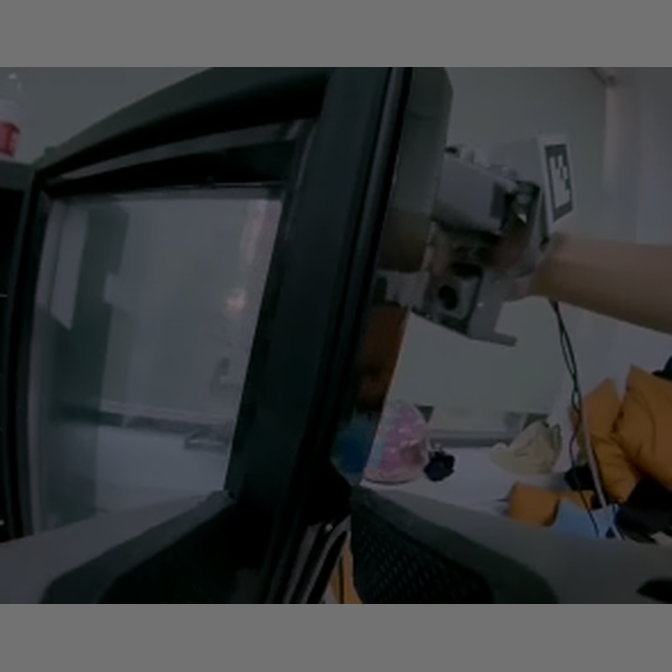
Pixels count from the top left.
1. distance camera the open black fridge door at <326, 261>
0.094 metres
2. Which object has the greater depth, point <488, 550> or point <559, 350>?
point <559, 350>
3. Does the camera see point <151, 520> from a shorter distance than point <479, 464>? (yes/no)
yes
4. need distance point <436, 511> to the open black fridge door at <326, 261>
0.081 metres
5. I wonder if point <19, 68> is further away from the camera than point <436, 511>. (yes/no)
yes
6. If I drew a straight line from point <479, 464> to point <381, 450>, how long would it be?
0.710 metres
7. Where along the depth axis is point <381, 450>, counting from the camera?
1.096 metres
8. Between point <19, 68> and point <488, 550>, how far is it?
0.786 metres
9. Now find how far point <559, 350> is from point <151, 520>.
2.040 metres
